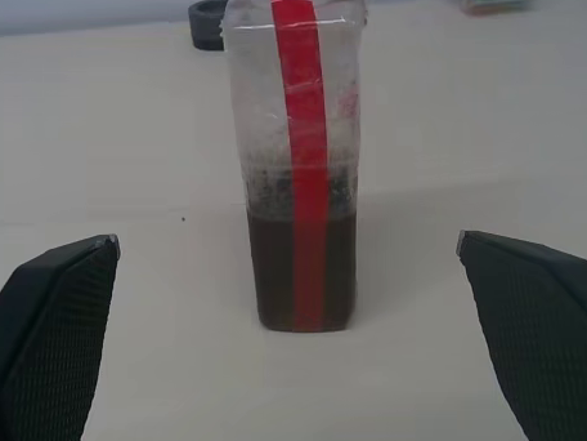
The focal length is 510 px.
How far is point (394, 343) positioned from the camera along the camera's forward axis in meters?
0.22

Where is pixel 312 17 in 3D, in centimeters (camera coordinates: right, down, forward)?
(0.6, -6.1, 15.0)

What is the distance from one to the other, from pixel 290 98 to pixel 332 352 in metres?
0.11

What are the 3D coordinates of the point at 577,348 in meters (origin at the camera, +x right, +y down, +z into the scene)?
(0.038, 0.017, 0.071)

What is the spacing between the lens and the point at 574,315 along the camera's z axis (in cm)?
7.2

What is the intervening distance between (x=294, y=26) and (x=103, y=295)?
0.327 feet

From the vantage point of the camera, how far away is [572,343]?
73 millimetres

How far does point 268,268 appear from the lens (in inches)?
8.09

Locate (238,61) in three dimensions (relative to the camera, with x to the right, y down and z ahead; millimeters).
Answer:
(-18, -51, 161)

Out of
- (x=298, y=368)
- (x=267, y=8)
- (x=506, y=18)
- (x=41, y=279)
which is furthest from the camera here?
(x=506, y=18)

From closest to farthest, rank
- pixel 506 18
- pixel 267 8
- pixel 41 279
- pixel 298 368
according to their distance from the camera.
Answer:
pixel 41 279
pixel 267 8
pixel 298 368
pixel 506 18

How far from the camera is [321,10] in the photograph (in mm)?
150

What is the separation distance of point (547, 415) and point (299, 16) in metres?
0.12

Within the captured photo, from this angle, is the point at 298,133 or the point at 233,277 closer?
the point at 298,133

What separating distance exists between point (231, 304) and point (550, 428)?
17.4 centimetres

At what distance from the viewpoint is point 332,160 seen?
17.9cm

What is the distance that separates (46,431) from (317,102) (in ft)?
0.42

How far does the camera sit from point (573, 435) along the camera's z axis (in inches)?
2.88

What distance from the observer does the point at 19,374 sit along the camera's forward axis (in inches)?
2.32

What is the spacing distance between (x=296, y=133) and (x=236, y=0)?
4.7 cm

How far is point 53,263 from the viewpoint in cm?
7.6

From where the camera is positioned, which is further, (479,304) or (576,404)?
(479,304)

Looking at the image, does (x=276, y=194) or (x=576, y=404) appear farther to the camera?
(x=276, y=194)
